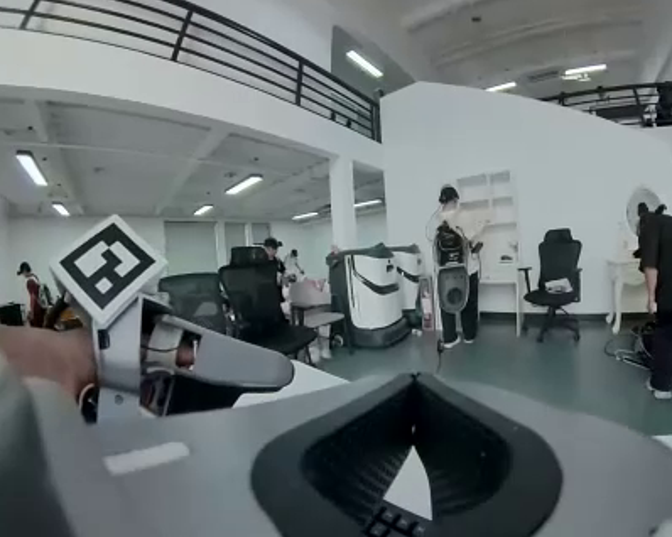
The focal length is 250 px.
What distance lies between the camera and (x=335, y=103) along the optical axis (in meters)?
3.409

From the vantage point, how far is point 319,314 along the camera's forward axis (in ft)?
8.400

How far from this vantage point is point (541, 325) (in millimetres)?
2214

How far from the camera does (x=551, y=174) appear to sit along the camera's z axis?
2069 millimetres

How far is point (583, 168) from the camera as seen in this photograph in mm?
1790

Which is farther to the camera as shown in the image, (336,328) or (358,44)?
(358,44)

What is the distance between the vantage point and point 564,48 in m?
3.069

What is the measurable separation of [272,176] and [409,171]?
96.01 inches

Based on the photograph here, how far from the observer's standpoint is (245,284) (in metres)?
2.125

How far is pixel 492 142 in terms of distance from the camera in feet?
8.309

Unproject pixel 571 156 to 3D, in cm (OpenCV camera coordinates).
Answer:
(255.1, -127.6, 186.6)

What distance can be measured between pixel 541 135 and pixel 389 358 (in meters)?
3.081

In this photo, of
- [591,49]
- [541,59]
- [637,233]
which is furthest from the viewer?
[541,59]

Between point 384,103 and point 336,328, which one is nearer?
point 336,328

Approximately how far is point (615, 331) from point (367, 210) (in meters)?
5.500

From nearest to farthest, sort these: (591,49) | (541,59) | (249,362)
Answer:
(249,362), (591,49), (541,59)

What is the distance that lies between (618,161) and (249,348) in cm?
350.2

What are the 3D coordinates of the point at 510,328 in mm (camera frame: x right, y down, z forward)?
(1918, 729, 2385)

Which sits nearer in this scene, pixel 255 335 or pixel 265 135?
pixel 255 335

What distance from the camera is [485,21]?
337.5 cm

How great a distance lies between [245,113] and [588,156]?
12.352ft

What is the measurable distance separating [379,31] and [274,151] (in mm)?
3222

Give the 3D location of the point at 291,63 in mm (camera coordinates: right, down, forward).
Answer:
(-758, -2648, 2881)
